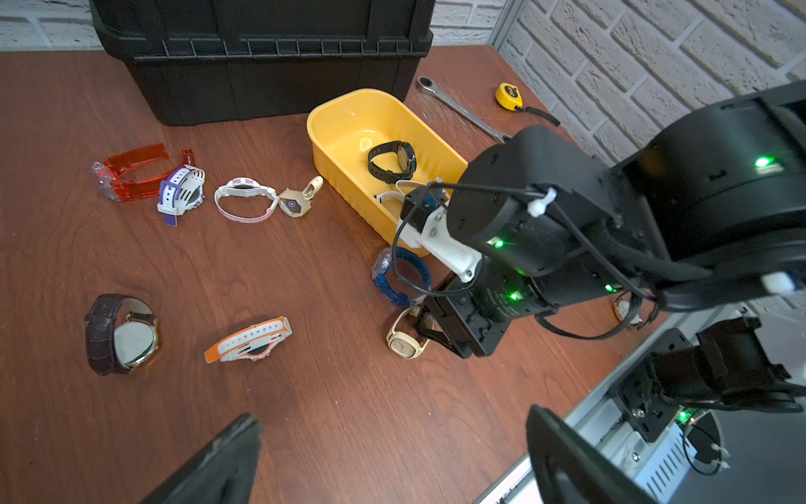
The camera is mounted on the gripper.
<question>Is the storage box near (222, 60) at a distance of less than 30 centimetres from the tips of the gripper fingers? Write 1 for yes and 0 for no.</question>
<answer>0</answer>
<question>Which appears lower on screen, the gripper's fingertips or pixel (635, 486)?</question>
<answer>pixel (635, 486)</answer>
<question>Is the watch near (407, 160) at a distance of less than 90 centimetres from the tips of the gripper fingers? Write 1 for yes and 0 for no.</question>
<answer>1</answer>
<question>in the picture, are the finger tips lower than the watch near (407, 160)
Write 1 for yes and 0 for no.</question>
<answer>1</answer>
